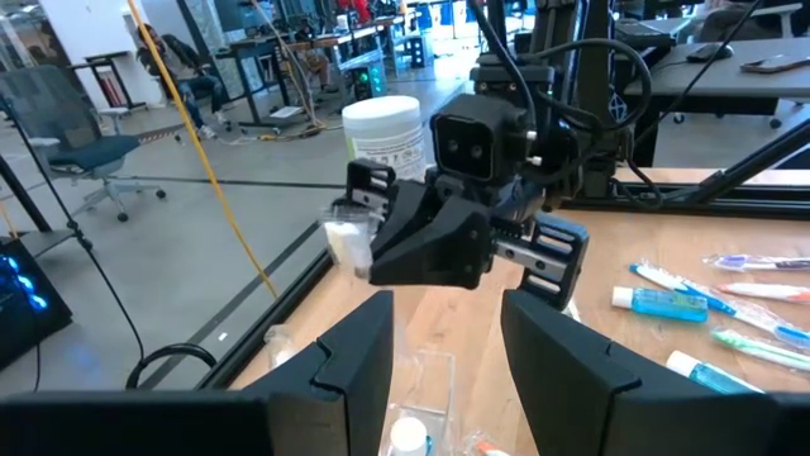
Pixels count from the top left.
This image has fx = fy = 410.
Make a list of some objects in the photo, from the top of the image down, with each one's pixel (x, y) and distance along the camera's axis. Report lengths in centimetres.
1. black computer mouse: [703, 55]; 109.3 cm
2. smartphone: [776, 63]; 94.8 cm
3. office chair: [66, 138]; 300.3 cm
4. packaged toothbrush: [732, 262]; 50.0 cm
5. packaged toothbrush: [784, 293]; 44.3 cm
6. blue liquid bottle: [670, 304]; 43.6 cm
7. packaged toothbrush: [754, 314]; 42.5 cm
8. packaged toothbrush: [760, 348]; 38.7 cm
9. clear plastic box: [422, 383]; 41.4 cm

